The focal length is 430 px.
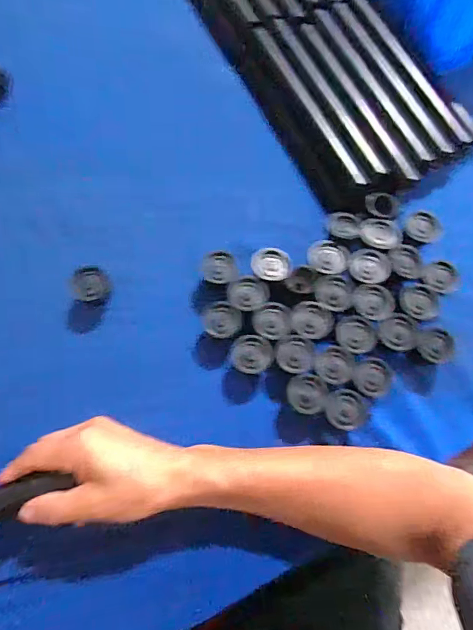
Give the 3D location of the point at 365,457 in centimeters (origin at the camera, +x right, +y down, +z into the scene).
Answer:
(10.4, 11.5, 35.1)

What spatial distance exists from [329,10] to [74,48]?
308 millimetres

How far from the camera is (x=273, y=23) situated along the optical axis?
1.593 ft

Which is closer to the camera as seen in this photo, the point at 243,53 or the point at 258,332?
the point at 258,332

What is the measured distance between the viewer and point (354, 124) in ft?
1.481

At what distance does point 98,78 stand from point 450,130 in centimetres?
40.7

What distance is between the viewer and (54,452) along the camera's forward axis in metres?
0.330

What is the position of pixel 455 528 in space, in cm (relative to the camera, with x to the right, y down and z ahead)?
(15.4, 15.1, 30.6)

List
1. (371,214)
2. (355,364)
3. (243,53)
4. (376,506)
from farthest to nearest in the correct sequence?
(243,53)
(371,214)
(355,364)
(376,506)

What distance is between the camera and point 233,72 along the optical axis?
0.511m

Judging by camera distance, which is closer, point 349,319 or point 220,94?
point 349,319

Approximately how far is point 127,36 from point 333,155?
12.49 inches

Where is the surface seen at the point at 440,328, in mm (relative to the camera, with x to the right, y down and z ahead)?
(189, 12, 401)

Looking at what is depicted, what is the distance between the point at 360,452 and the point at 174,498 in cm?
15.3

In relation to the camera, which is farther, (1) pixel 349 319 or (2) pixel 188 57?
(2) pixel 188 57

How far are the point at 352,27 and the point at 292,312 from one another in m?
0.335

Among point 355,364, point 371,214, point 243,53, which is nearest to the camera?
point 355,364

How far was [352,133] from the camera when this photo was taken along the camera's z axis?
17.66 inches

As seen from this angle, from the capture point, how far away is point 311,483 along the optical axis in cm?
34.3

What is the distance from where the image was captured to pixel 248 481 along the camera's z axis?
34.2cm

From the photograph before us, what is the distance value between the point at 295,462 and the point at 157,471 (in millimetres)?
110

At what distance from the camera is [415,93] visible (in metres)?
0.467

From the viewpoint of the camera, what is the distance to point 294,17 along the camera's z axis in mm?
485
